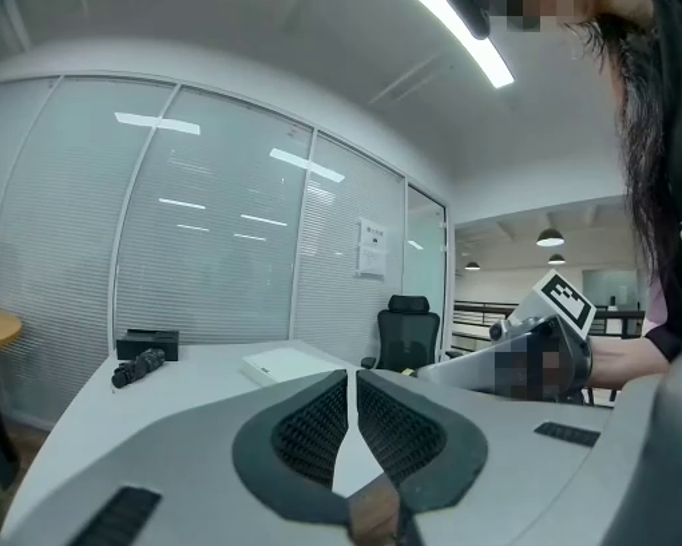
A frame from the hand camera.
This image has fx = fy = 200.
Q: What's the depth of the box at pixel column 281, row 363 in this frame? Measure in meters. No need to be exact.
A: 0.70 m
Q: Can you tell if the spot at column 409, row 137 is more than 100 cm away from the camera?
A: yes
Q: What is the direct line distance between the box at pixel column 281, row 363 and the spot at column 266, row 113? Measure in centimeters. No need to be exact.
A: 160 cm
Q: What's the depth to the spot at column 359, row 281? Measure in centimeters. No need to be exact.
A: 159 cm
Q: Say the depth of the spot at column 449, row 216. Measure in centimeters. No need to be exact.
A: 243 cm
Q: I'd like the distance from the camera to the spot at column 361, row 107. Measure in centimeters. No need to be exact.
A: 165 cm
